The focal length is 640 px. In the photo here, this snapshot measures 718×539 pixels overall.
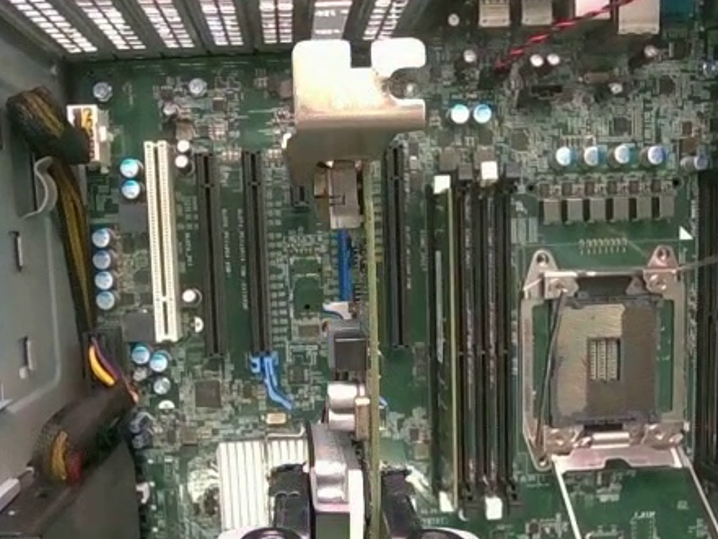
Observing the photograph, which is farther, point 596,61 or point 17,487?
point 596,61

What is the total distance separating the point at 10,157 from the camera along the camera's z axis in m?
0.219

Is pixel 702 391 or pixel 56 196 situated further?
pixel 702 391

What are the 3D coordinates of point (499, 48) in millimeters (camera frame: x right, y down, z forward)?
(60, -96, 289)

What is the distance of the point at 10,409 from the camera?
0.675ft

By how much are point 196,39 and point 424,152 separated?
108 mm

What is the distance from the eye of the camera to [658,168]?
11.87 inches

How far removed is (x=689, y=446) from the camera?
30.9 centimetres

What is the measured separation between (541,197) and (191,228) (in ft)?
0.514

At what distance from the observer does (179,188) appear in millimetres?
277

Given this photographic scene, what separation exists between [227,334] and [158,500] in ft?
0.277

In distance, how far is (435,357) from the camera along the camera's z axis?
29.1 centimetres

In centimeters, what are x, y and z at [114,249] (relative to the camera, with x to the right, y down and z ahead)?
(-10.8, -0.9, 27.6)

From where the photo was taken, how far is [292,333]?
28.7 centimetres

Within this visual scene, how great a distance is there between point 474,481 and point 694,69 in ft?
0.689

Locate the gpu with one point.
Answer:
(344,390)

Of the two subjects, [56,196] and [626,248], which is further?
[626,248]

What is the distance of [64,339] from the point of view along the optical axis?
259 millimetres
